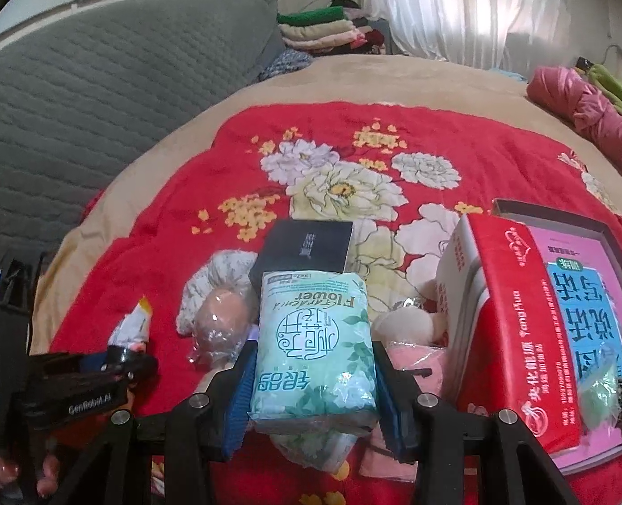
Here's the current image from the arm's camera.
Can you tell how much farther the camera is from pixel (279, 164) than from pixel (408, 459), in m?
Answer: 0.406
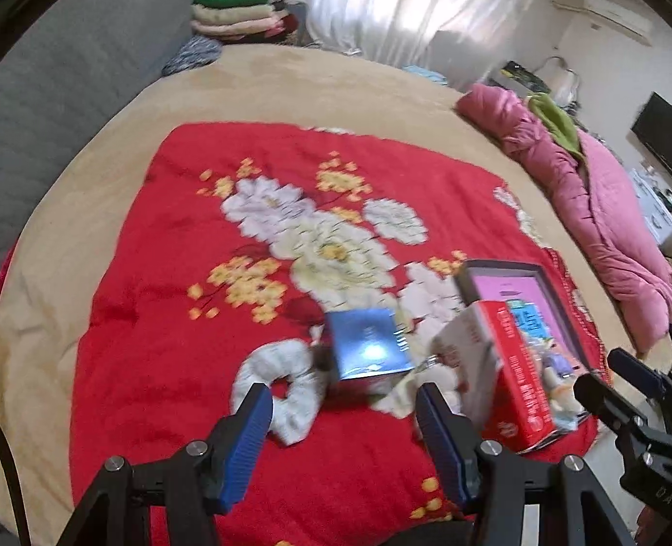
Can you tell how much farther the camera is from pixel (407, 152) than from pixel (286, 163), in m?
Answer: 0.132
